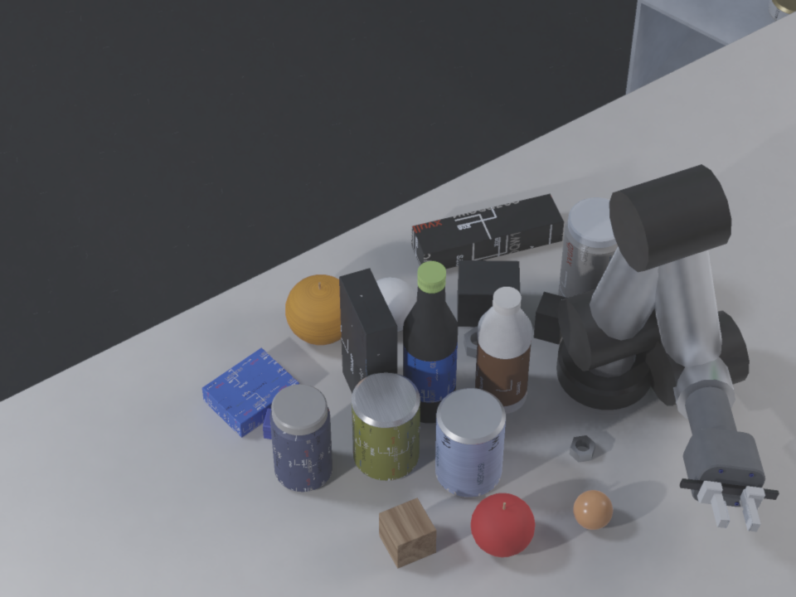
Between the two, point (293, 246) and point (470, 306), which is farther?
point (293, 246)

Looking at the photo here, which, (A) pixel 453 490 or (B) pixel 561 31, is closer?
(A) pixel 453 490

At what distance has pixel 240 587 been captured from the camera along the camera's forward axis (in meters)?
2.086

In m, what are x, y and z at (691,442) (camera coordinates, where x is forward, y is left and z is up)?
(2.088, -0.312, -0.153)

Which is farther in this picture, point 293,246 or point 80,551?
point 293,246

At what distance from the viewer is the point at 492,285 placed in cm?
227.1

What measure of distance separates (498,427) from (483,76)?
1832 millimetres

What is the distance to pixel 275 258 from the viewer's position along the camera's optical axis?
11.582 feet

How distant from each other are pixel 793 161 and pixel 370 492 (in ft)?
2.395

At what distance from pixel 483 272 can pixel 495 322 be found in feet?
0.544

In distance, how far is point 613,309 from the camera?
2095 mm

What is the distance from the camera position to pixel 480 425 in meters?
2.085

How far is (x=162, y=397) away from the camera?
2245 millimetres

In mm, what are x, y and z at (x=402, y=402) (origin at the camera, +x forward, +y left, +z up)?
(2104, -5, -112)

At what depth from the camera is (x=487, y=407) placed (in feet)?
6.890

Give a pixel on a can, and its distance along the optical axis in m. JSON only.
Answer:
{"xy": [385, 426], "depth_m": 2.088}

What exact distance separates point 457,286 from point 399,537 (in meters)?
0.392

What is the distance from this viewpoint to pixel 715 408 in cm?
211.9
